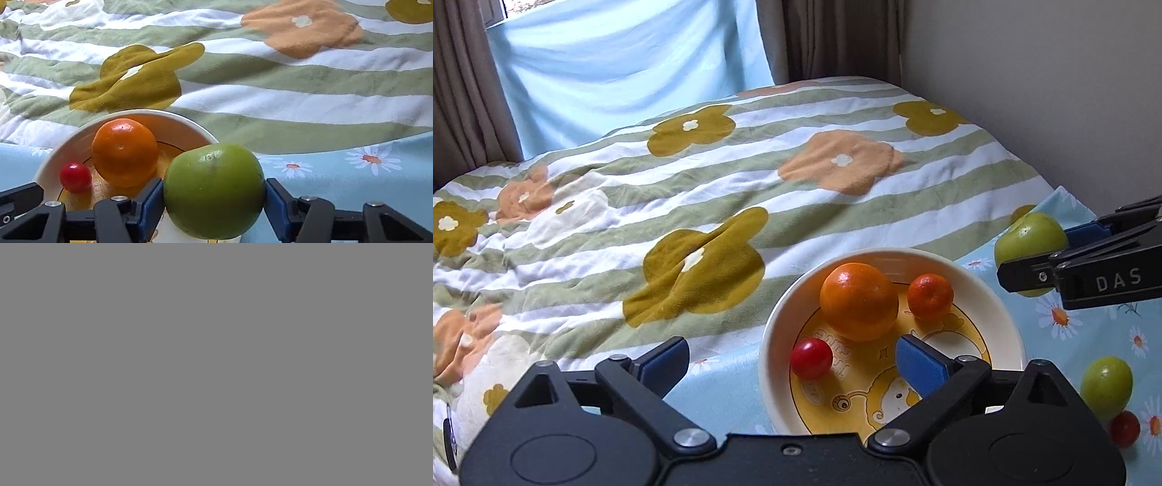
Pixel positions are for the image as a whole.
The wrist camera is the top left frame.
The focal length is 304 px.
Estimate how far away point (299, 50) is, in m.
0.613
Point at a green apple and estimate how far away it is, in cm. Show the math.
Pixel: (213, 190)
Opposite edges: (164, 196), (265, 188)
Apparent span = √((265 − 164)² + (196 − 188)²) = 101 px
True span ≈ 4.3 cm
Distance = focal length × true span ÷ apparent span = 304 × 4.3 ÷ 101 = 12.9 cm
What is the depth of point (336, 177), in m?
0.259
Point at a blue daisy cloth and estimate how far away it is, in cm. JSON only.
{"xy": [411, 171], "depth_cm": 25.2}
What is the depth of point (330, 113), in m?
0.516
